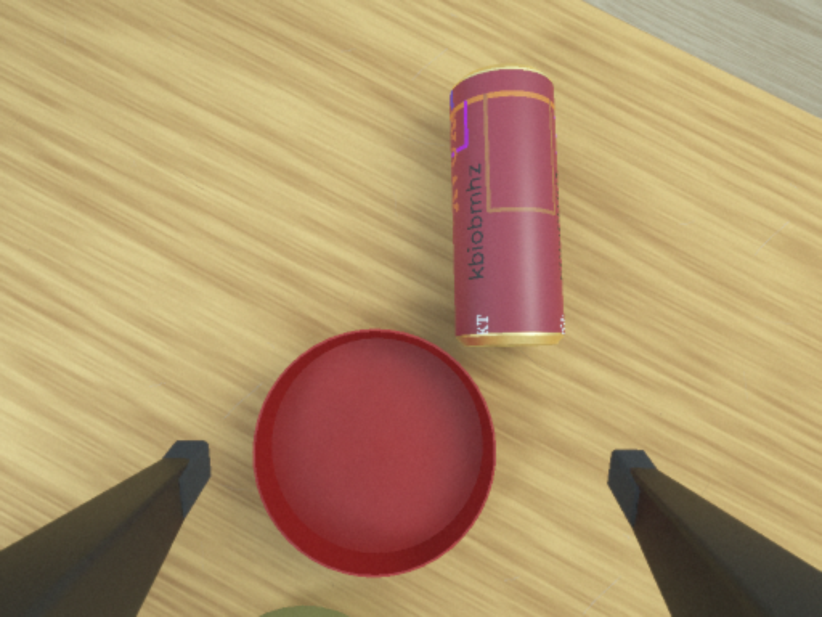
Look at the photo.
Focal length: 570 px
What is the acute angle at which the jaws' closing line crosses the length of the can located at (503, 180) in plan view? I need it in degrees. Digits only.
88
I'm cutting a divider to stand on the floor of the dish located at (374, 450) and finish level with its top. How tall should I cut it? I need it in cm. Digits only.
2.3
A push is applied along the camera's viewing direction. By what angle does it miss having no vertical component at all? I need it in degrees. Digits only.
84
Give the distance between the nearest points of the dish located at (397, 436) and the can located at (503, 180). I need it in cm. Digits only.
0.8
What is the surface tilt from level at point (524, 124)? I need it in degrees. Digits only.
13
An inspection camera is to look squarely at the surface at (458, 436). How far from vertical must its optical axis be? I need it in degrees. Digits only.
0
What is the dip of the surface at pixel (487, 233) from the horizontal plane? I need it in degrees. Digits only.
29
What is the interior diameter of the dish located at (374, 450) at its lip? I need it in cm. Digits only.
11.6
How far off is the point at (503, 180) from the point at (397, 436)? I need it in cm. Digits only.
14.1
